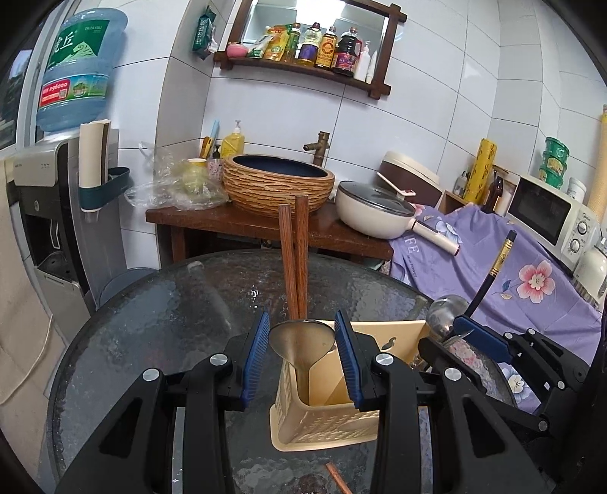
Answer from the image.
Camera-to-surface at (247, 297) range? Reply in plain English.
The surface at (247, 297) is at a depth of 39.8 centimeters.
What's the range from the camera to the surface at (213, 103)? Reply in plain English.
Seen from the camera, the surface at (213, 103) lies at a depth of 82.3 centimeters.
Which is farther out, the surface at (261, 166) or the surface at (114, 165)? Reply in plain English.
Checking the surface at (261, 166) against the surface at (114, 165), the farther from the camera turns out to be the surface at (261, 166).
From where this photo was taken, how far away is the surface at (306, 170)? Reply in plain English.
The surface at (306, 170) appears at a camera distance of 90.0 centimeters.
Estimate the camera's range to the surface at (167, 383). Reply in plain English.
Along the camera's viewing axis, the surface at (167, 383) is 6.3 centimeters out.
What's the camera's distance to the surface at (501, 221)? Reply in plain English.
The camera is separated from the surface at (501, 221) by 72.5 centimeters.
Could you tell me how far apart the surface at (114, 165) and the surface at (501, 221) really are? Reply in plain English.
A straight line from the surface at (114, 165) to the surface at (501, 221) would be 150.1 centimeters long.
